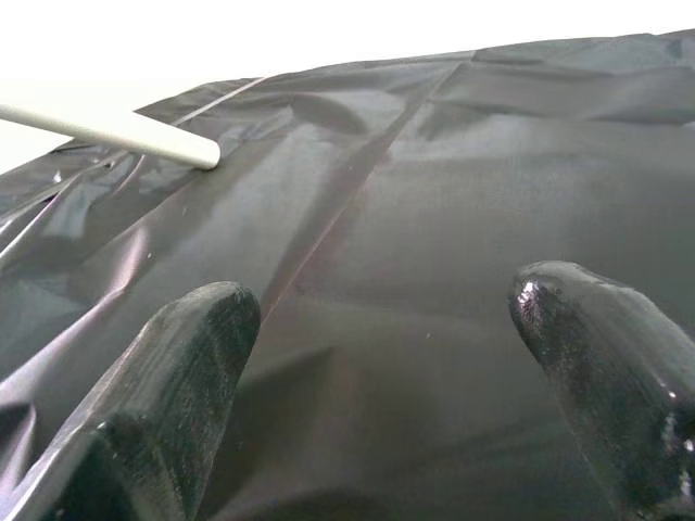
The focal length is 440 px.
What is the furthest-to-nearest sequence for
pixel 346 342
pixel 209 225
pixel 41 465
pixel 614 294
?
pixel 209 225, pixel 346 342, pixel 614 294, pixel 41 465

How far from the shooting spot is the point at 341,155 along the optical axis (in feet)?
0.699

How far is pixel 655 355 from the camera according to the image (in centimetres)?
6.2

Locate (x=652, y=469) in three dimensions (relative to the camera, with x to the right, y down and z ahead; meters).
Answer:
(0.043, 0.030, 0.062)

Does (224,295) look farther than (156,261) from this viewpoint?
No

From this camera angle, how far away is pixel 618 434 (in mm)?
68

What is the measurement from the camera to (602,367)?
0.070 m

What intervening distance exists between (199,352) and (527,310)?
2.71 inches

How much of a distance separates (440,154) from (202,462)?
0.158 m

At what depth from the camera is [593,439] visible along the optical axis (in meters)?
0.075

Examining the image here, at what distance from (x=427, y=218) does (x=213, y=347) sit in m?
0.105

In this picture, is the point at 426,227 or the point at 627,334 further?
the point at 426,227

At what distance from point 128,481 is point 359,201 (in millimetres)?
135

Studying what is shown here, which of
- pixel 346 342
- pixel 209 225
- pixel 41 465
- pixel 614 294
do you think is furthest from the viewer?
pixel 209 225

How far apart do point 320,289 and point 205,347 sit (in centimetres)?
7.6

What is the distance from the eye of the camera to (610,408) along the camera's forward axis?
69 millimetres

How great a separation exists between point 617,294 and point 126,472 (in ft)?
0.264

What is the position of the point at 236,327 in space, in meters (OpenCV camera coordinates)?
(-0.023, 0.015, 0.091)

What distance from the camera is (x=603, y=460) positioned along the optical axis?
7.3 cm

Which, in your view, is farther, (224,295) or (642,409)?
(224,295)

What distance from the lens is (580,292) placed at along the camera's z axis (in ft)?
0.261

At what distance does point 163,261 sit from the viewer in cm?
17.2

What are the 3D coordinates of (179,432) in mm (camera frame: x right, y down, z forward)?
(-25, 26, 65)
